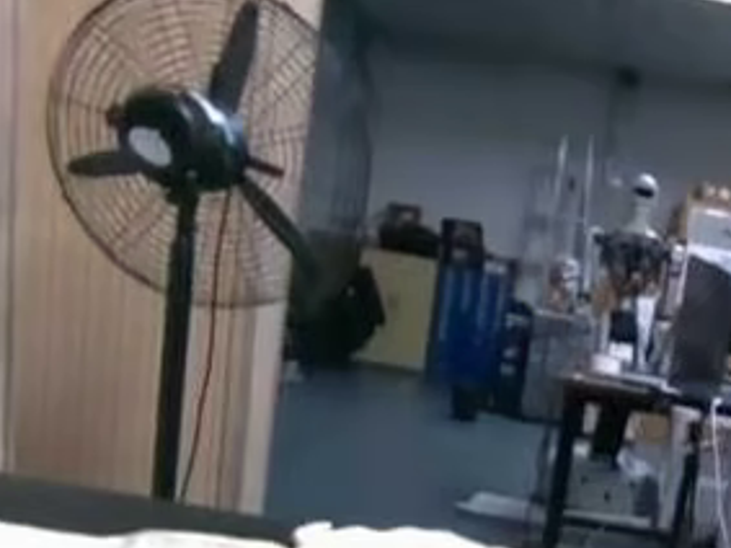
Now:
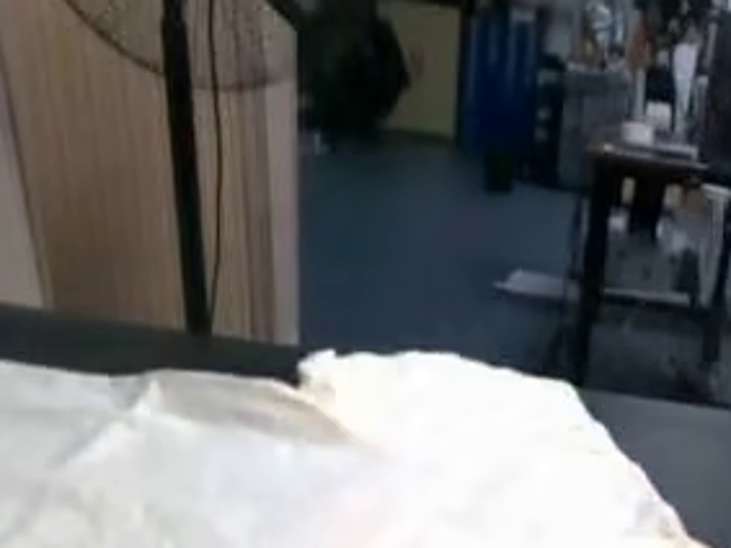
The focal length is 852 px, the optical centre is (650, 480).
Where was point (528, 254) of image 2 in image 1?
[490, 478]
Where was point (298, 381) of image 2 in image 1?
[295, 545]
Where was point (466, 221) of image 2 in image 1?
[431, 446]
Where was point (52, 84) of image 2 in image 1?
[52, 299]
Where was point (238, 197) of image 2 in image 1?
[217, 408]
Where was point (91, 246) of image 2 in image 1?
[60, 450]
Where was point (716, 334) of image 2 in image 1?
out of view
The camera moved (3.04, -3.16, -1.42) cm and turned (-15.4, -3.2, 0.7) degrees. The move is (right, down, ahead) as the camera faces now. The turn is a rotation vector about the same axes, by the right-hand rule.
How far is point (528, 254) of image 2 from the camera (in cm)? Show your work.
Match in image 1: (490, 478)
Lens distortion: small
Without the rotation = (490, 478) rotated by (15.4, 3.2, -0.7) degrees = (533, 246)
Disparity in y = 246 - 254 = -8 px, too small to triangulate
Estimated depth ≈ 424.9 cm
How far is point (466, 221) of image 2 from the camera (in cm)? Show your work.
Match in image 1: (431, 446)
Lens distortion: small
Without the rotation = (431, 446) rotated by (15.4, 3.2, -0.7) degrees = (470, 213)
Disparity in y = 213 - 221 = -8 px, too small to triangulate
Estimated depth ≈ 466.3 cm
